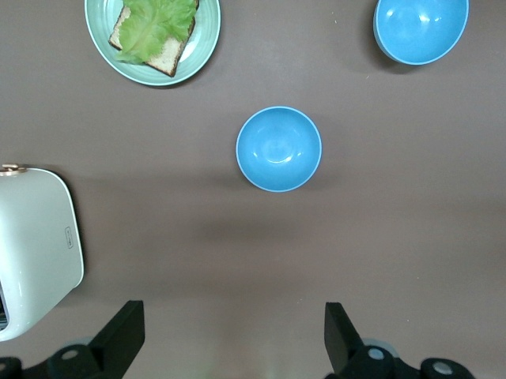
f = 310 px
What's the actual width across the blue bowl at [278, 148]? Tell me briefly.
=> The estimated width of the blue bowl at [278, 148] is 133 mm.
